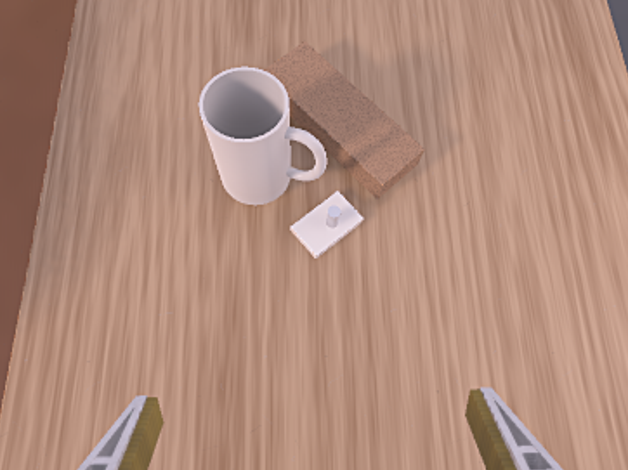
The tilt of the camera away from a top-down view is 21 degrees.
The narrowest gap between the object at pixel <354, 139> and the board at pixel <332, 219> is 2.7cm.
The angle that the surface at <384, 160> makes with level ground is 0 degrees.
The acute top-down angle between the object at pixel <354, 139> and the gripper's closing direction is 49 degrees.
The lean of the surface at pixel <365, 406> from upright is 90 degrees.
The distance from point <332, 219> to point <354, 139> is 8.8cm.
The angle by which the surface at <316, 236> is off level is 1 degree.
